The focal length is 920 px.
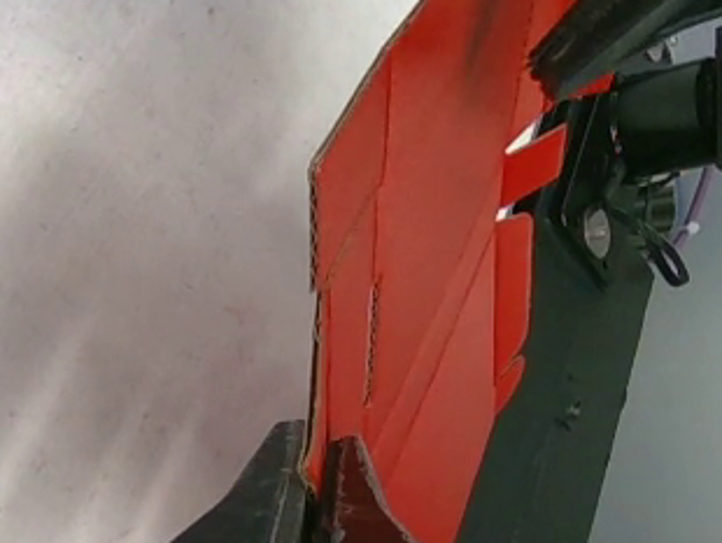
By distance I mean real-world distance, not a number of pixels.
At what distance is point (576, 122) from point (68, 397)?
347mm

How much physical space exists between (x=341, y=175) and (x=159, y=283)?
19.0 centimetres

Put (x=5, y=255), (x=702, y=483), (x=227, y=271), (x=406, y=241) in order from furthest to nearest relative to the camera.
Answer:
(x=702, y=483) > (x=227, y=271) > (x=5, y=255) > (x=406, y=241)

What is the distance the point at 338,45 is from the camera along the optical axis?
1.290 feet

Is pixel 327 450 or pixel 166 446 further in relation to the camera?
pixel 166 446

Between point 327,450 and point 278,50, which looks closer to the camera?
point 327,450

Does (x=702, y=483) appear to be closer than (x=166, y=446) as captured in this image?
No

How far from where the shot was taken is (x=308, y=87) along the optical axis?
1.237ft

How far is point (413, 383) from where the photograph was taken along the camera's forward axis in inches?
7.67

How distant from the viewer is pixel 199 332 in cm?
32.2

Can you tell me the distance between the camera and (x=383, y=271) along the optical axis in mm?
161

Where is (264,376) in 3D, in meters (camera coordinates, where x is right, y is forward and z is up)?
(-0.036, 0.342, -0.039)

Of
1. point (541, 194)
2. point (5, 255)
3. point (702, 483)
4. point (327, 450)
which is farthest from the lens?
point (702, 483)

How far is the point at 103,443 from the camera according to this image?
288 mm

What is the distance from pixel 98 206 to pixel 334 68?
0.438ft

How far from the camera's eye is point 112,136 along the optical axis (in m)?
0.30

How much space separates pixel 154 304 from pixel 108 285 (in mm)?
19

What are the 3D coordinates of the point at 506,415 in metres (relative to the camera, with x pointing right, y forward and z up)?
(0.073, 0.457, -0.073)

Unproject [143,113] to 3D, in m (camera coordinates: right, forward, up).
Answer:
(-0.074, 0.314, 0.053)

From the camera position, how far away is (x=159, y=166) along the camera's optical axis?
317mm

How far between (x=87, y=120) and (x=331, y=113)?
0.384ft

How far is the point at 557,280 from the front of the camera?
0.51 metres

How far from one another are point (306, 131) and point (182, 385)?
11.9cm
